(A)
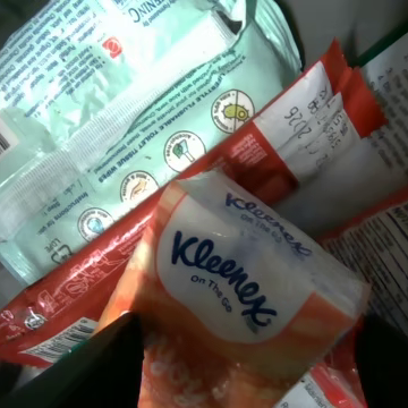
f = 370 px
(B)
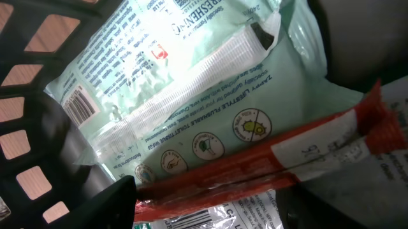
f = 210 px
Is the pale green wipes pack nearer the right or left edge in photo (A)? Left
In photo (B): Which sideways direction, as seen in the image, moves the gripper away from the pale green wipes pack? Left
